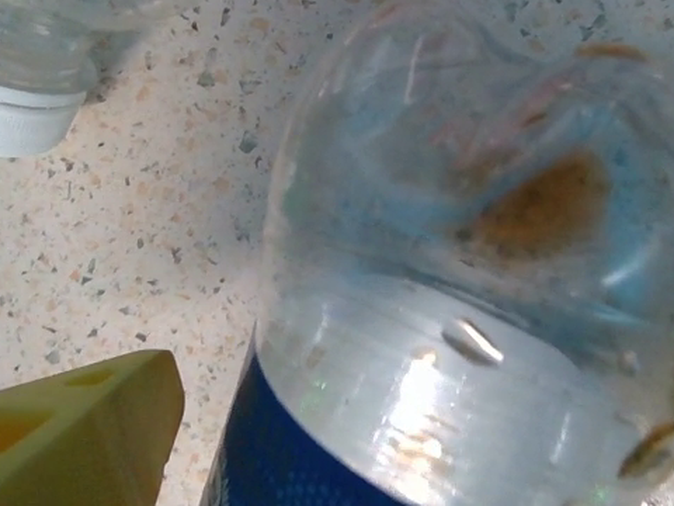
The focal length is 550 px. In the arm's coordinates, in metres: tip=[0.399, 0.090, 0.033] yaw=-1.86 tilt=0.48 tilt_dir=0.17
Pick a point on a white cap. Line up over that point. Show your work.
White cap: at (13, 122)
Where the gripper would land: (427, 378)
Gap right in the picture: about -0.077 m
Gap up in the picture: about 0.045 m
Picture right, in the arm's axes = (cos(yaw), sin(yaw)) = (cos(-1.86), sin(-1.86)) = (-0.285, -0.958)
Picture up, in the arm's axes = (-sin(yaw), cos(yaw)) = (0.958, -0.285)
Move = gap right * picture right + gap up * picture up = -0.077 * (-0.285, -0.958) + 0.045 * (0.958, -0.285) = (0.065, 0.061) m
Goal = tip + move = (0.399, 0.090) + (0.065, 0.061) = (0.464, 0.151) m
Distance to move = sqrt(0.065^2 + 0.061^2) = 0.089 m
Already lined up (within 0.02 m)? 0.089 >= 0.02, so no
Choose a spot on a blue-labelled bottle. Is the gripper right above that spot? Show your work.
Blue-labelled bottle: at (524, 252)
Where the gripper would land: (427, 378)
Gap right in the picture: about 0.016 m
Gap up in the picture: about 0.024 m
Picture right, in the arm's axes = (cos(yaw), sin(yaw)) = (cos(-1.86), sin(-1.86)) = (-0.285, -0.958)
Picture up, in the arm's axes = (-sin(yaw), cos(yaw)) = (0.958, -0.285)
Move = gap right * picture right + gap up * picture up = 0.016 * (-0.285, -0.958) + 0.024 * (0.958, -0.285) = (0.018, -0.022) m
Goal = tip + move = (0.399, 0.090) + (0.018, -0.022) = (0.417, 0.068) m
Distance to move = sqrt(0.018^2 + (-0.022)^2) = 0.028 m
Lined up (within 0.02 m)? 0.028 >= 0.02, so no
